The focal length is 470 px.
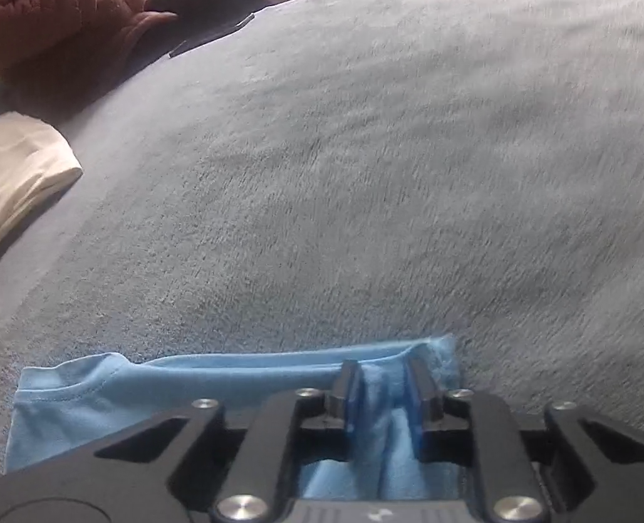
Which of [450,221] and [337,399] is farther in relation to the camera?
[450,221]

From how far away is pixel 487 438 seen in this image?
7.2cm

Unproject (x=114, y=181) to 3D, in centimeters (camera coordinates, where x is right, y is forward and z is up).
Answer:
(-20.4, 42.2, 7.7)

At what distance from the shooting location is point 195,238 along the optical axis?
290 millimetres

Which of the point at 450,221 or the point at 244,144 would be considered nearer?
the point at 450,221

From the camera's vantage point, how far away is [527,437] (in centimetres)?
7.8

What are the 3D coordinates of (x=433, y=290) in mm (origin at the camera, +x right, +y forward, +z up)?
(47, 192, -12)

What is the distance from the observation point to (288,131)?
346mm

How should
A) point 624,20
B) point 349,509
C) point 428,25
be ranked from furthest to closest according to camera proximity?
point 428,25 > point 624,20 > point 349,509

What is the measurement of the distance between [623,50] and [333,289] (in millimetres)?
289

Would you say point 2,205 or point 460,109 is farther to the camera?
point 2,205

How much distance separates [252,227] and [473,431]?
0.708ft

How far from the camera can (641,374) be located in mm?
130

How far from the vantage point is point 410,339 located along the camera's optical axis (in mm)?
180

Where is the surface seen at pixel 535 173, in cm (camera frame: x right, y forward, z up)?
(10.8, 21.8, 4.6)

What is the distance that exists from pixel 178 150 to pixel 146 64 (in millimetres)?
511

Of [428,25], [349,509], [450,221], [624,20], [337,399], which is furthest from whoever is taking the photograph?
[428,25]

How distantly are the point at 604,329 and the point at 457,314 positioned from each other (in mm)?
59

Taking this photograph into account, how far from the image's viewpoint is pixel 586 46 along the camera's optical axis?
0.970 ft

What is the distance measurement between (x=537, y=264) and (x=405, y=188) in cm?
9.0

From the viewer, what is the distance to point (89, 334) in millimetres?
266

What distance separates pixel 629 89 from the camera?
24.0 cm

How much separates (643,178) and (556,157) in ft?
0.161
